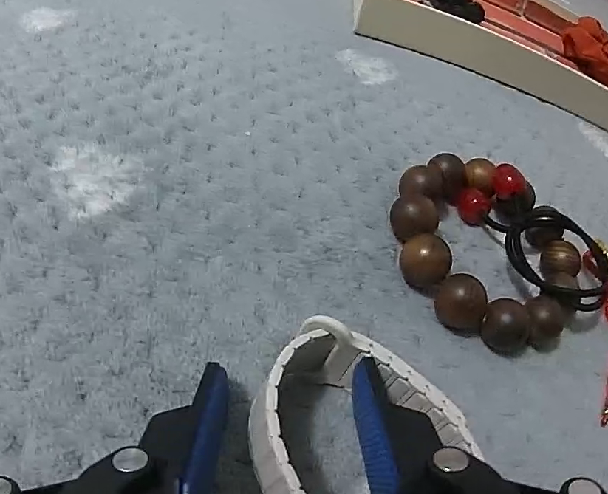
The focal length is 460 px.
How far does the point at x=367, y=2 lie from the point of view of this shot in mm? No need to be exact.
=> about 267 mm
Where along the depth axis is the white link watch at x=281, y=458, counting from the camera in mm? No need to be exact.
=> about 92 mm
